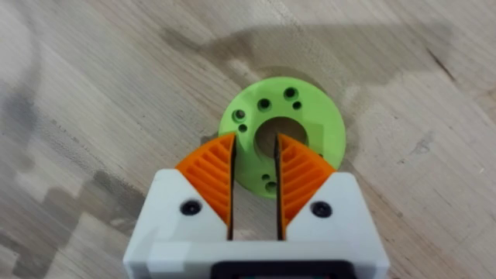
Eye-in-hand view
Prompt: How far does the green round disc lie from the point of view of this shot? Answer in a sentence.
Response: It's 7.4 in away.

